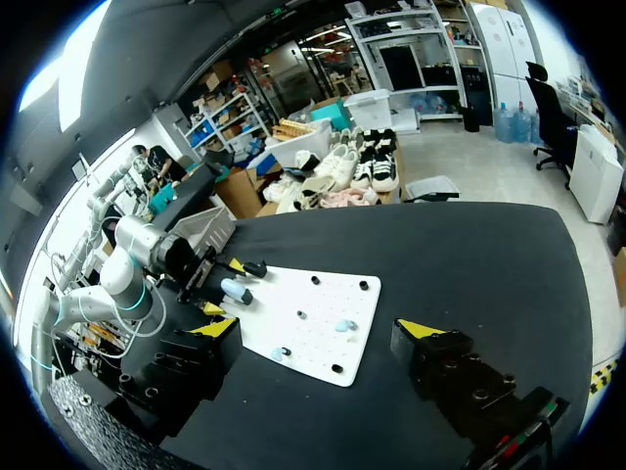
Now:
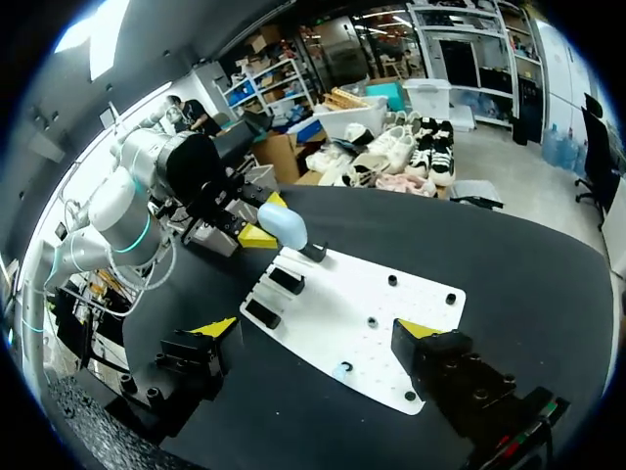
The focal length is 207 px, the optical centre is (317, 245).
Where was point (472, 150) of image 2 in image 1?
[424, 149]
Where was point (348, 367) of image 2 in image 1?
[286, 351]
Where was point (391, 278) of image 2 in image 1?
[313, 278]
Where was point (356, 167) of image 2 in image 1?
[304, 192]
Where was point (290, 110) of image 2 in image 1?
[249, 143]
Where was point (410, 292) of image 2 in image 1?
[330, 287]
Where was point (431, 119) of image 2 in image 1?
[373, 131]
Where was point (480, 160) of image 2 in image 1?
[433, 156]
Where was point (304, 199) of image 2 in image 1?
[255, 230]
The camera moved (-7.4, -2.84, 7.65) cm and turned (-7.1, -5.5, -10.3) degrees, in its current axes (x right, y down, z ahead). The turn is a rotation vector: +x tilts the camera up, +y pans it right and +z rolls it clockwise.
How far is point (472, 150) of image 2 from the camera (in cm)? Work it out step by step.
Match in image 1: (424, 149)
Lens distortion: too large to triangulate
Depth by eye: about 152.4 cm
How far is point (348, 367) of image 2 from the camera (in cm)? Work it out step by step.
Match in image 1: (286, 351)
Lens distortion: too large to triangulate
Depth by eye: about 19.5 cm
